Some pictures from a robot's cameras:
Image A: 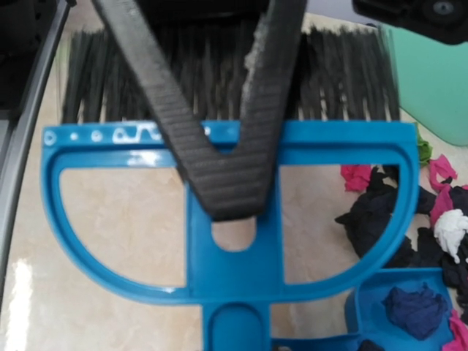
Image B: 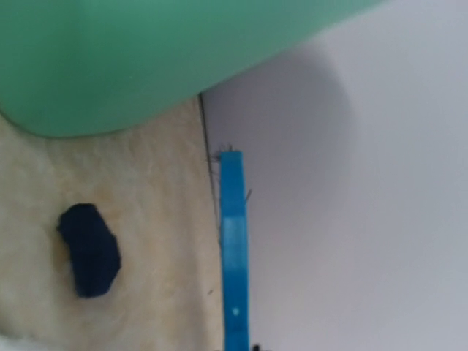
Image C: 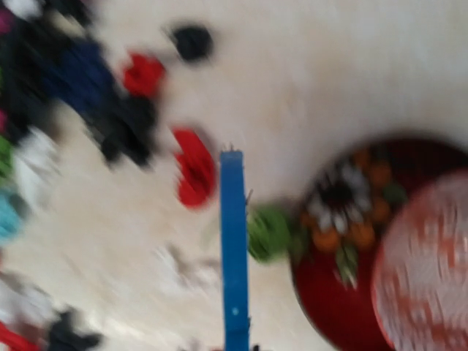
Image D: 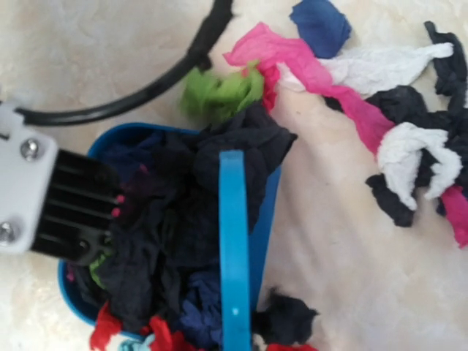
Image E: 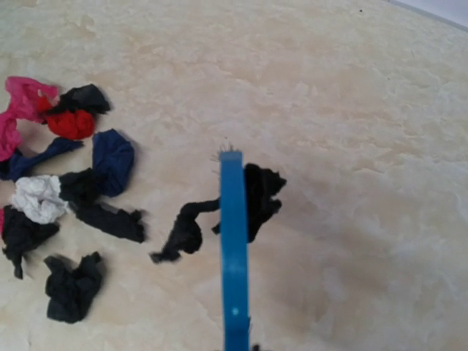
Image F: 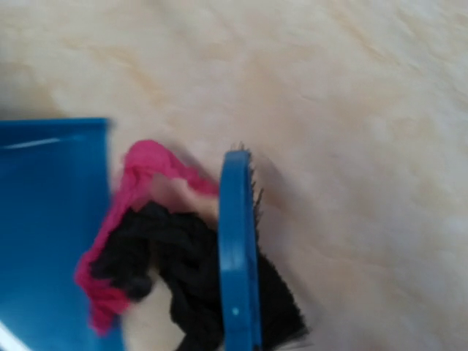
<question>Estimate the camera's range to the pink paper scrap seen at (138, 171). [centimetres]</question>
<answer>18.1 centimeters</answer>
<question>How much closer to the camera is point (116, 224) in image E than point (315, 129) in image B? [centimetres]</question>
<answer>14.4 centimeters</answer>
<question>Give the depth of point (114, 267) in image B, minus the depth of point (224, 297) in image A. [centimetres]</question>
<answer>13.3 centimeters</answer>
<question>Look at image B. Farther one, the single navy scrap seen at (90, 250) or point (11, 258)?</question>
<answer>The single navy scrap seen at (90, 250)</answer>
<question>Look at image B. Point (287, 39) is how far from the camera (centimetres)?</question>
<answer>21.3 centimeters</answer>
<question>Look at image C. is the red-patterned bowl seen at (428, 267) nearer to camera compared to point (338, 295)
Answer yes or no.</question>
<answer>Yes</answer>
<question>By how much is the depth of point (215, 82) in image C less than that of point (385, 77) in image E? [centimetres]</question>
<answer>8.9 centimeters</answer>
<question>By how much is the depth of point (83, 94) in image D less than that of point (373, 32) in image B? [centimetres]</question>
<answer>17.3 centimeters</answer>
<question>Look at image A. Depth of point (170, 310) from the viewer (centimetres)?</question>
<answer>23.1 centimeters</answer>
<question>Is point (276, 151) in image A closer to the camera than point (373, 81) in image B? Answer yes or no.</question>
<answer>Yes</answer>
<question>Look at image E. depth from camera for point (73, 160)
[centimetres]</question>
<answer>30.8 centimeters</answer>
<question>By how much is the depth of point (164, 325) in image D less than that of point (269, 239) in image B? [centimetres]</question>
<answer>22.3 centimeters</answer>
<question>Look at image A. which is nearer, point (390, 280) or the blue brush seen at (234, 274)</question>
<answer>The blue brush seen at (234, 274)</answer>
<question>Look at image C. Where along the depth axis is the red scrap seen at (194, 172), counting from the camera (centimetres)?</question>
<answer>25.8 centimeters</answer>
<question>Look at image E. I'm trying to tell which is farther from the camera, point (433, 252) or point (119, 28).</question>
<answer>Point (119, 28)</answer>
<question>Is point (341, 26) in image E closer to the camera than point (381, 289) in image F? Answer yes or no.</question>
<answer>No</answer>
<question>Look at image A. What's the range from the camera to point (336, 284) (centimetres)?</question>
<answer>9.5 centimeters</answer>
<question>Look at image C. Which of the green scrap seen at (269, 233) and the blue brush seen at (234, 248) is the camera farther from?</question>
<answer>The green scrap</answer>
